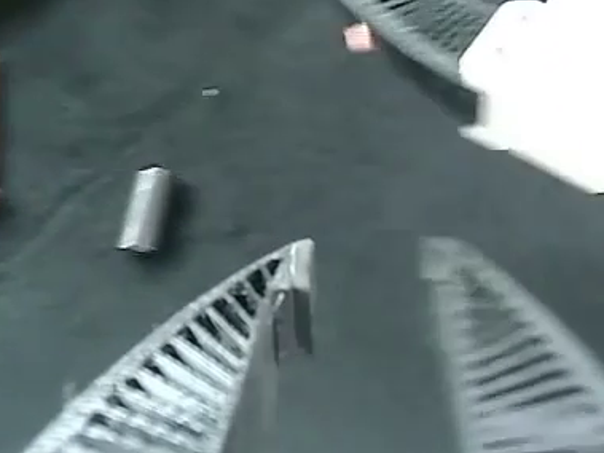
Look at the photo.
the depth at the loose sleeve at x=145, y=211? 13.9 in.
distance from camera to the surface at x=284, y=425? 12.5 in.
Depth estimate for the surface at x=509, y=324, please. 4.2 in.
Straight-line distance, the loose sleeve at x=145, y=211 to the surface at x=284, y=425? 4.7 in.
the depth at the surface at x=64, y=63? 16.0 in.
Give me the depth of the surface at x=330, y=303. 13.1 in.
